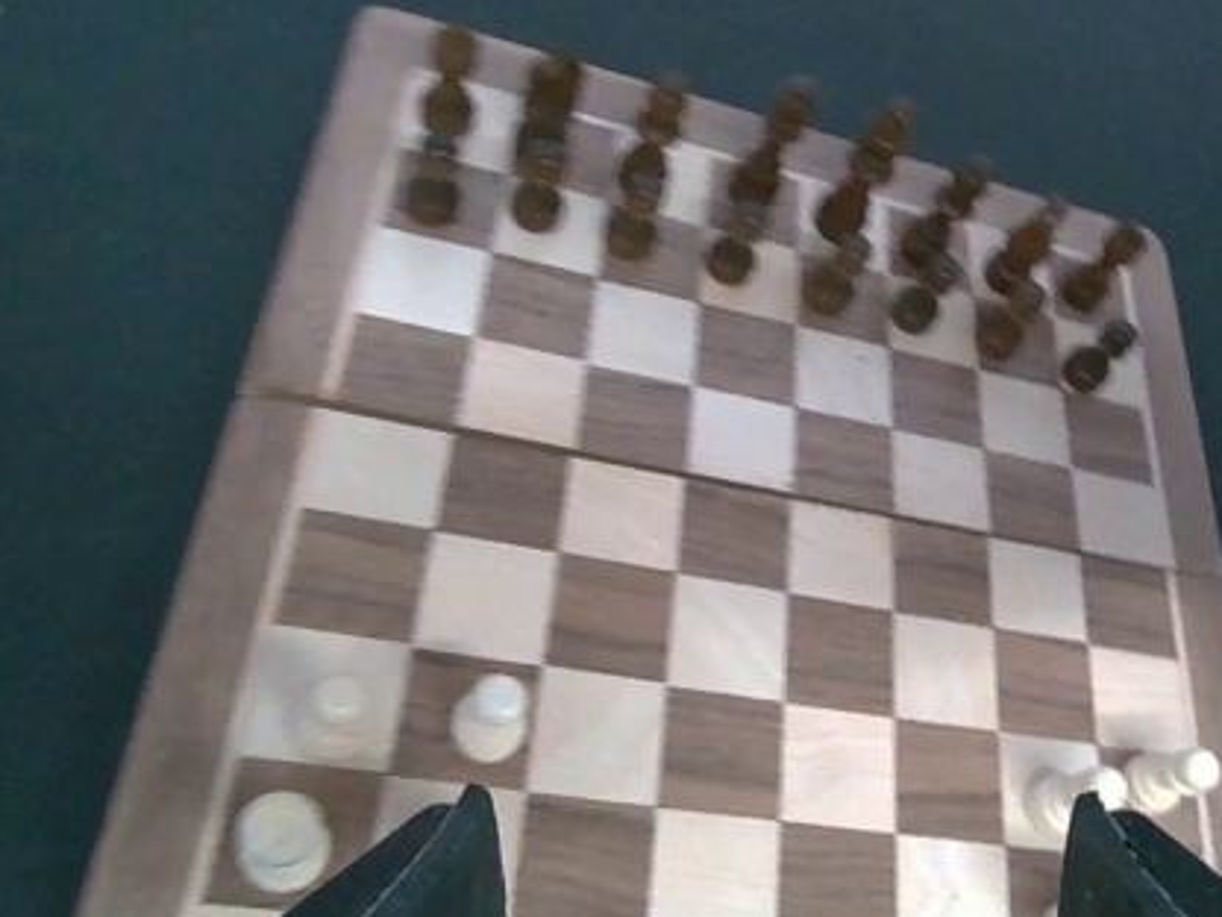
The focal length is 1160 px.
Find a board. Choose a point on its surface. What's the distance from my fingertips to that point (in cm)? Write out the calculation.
Where the fingertips would meet: pixel (787, 870), depth: about 9.6 cm
Board: pixel (718, 642), depth: about 29.3 cm
Ahead = object depth - fingertip depth = 29.3 - 9.6 = 19.7 cm
Right of the fingertips: about -1.6 cm
Down from the fingertips: about 1.0 cm
Straight-line distance = sqrt(ahead^2 + right^2 + down^2) = sqrt(19.7^2 + (-1.6)^2 + 1.0^2) = 19.8 cm
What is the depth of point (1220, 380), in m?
0.439
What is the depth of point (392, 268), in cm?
31.0
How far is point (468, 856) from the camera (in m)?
0.087
